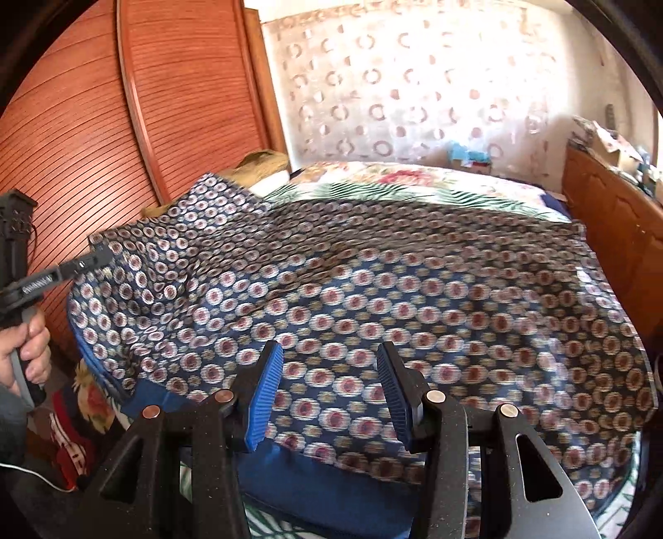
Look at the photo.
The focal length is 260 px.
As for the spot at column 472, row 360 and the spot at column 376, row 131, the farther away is the spot at column 376, row 131.
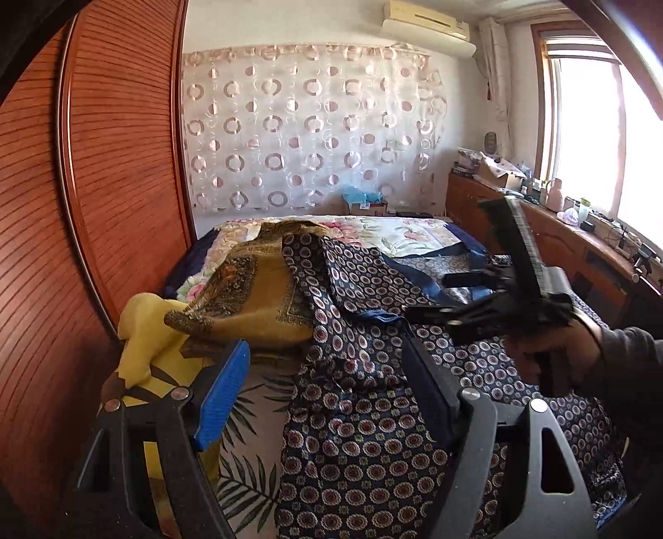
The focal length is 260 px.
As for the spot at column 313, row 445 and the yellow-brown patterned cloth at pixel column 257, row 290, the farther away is the yellow-brown patterned cloth at pixel column 257, row 290.
